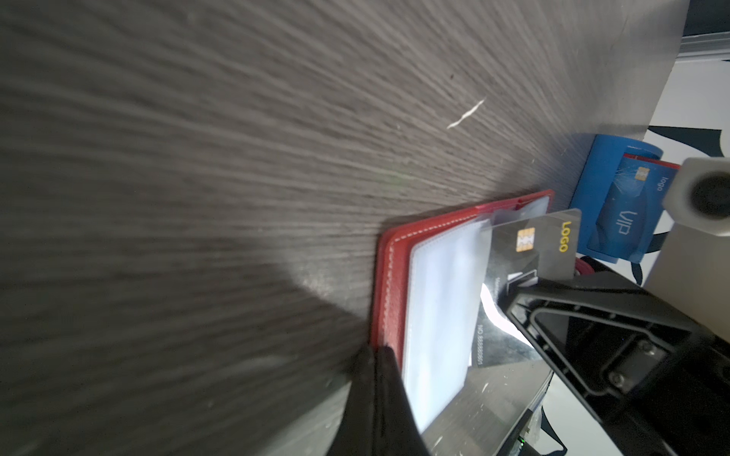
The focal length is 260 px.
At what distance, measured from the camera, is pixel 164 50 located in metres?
0.037

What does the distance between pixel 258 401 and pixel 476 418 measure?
0.848 feet

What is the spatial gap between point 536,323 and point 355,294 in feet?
0.313

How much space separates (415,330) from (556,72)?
140mm

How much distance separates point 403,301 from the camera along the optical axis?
0.297 ft

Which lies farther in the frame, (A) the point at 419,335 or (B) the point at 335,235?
(A) the point at 419,335

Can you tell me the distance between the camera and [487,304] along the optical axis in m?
0.125

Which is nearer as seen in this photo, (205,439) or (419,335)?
(205,439)

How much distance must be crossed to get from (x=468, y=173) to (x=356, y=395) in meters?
0.084

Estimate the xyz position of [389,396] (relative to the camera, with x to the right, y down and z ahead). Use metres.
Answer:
(0.006, 0.045, 0.070)

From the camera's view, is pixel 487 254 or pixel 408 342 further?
pixel 487 254

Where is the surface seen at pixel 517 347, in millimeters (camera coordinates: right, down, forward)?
(80, 63, 137)

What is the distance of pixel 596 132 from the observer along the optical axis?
234 mm

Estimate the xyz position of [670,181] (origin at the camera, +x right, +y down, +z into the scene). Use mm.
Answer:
(259, -32, 217)

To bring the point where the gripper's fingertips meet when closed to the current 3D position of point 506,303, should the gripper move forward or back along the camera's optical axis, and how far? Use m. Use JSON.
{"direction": "forward", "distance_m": 0.027}

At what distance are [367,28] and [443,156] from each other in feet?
0.149

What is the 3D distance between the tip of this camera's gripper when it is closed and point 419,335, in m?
0.022

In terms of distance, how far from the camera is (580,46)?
0.143 metres

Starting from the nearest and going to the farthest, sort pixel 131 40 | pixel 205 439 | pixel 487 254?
pixel 131 40 < pixel 205 439 < pixel 487 254

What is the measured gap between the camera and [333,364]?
84mm

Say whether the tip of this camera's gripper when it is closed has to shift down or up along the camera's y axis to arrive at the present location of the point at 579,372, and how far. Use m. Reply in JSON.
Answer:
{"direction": "down", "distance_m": 0.019}

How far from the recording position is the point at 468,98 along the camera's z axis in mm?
88

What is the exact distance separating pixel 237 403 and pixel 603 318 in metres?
0.148

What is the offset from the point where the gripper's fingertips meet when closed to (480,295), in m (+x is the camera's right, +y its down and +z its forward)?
(0.054, -0.017, 0.027)

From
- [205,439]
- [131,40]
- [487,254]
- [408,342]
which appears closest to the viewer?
[131,40]

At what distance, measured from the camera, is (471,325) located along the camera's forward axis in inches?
4.90

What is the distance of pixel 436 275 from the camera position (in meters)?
0.097
